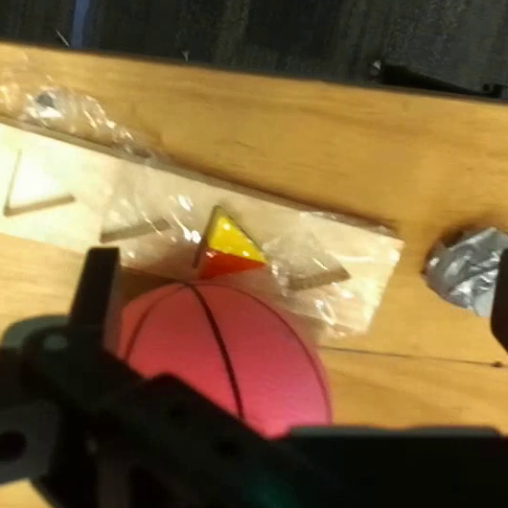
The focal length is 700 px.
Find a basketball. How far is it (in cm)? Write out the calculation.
Pixel: (202, 333)
Opposite edges: (131, 302), (328, 399)
Size in the image = √((328 − 131)² + (399 − 302)²) = 220 px
True size ≈ 9.3 cm
Distance = focal length × true size ÷ size in the image = 700 × 9.3 ÷ 220 = 29.6 cm
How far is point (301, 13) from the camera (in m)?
1.23
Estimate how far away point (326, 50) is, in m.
1.25
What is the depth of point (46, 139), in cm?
32.7
